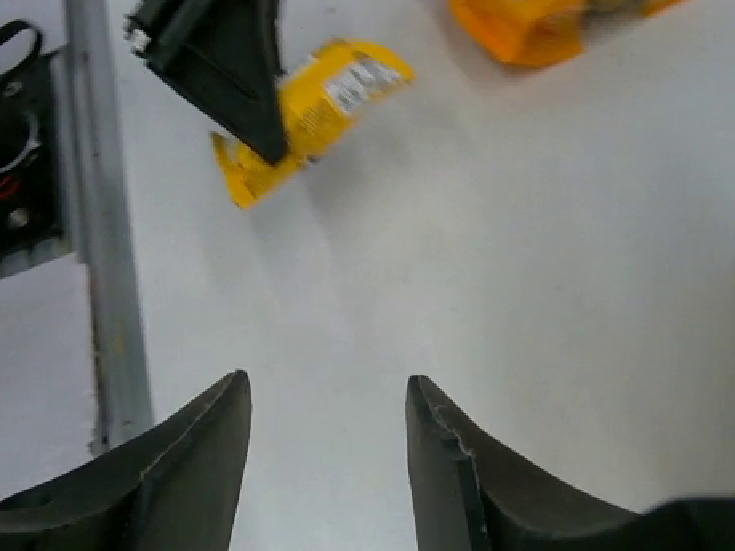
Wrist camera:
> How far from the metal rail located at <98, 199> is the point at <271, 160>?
about 254 millimetres
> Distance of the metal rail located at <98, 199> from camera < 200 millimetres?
no
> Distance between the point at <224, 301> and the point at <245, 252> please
about 42 millimetres
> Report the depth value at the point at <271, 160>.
about 356 millimetres
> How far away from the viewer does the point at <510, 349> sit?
about 400 millimetres
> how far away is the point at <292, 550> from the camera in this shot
about 377 millimetres
